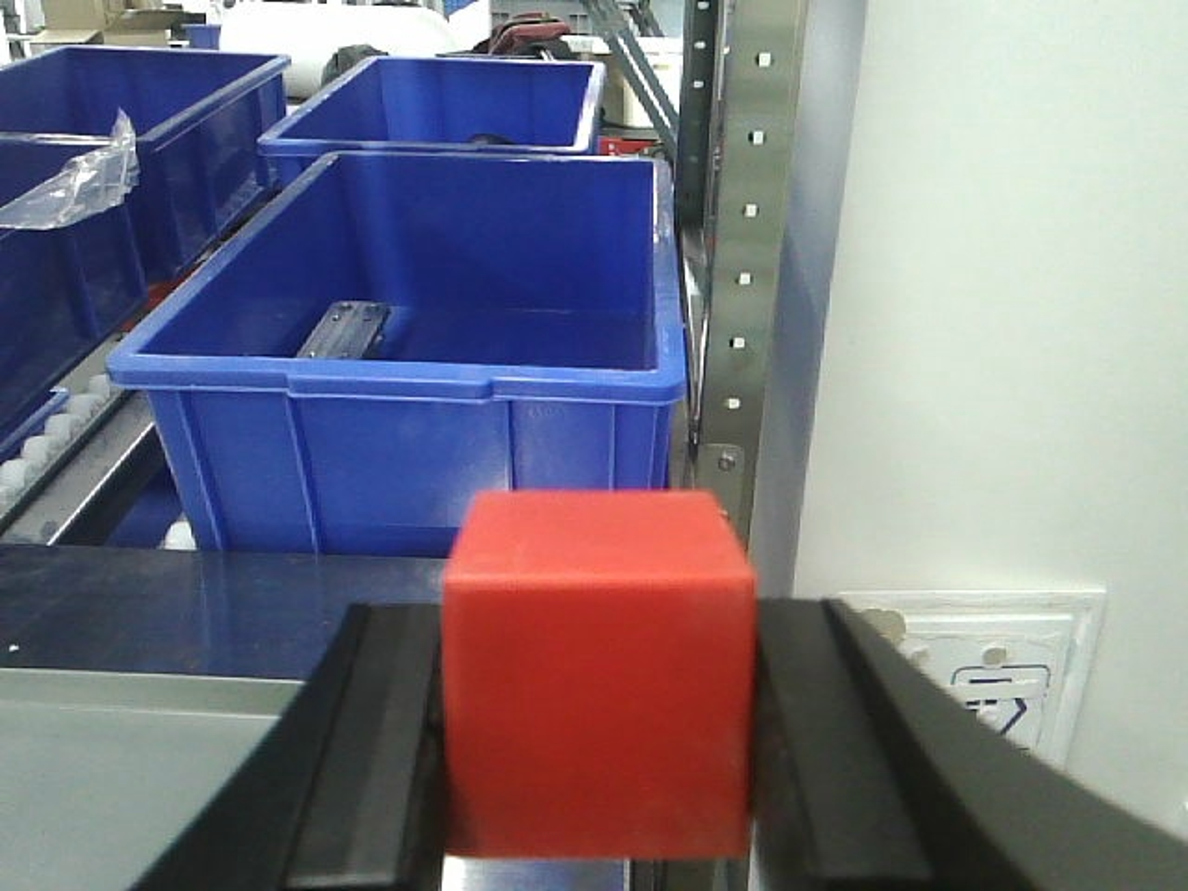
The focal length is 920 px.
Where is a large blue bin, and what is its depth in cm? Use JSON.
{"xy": [542, 232], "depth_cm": 93.7}
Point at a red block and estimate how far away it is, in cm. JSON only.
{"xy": [600, 630], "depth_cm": 9.6}
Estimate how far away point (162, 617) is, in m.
0.54
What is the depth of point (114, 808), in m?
0.42
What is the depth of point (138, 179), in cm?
91.2
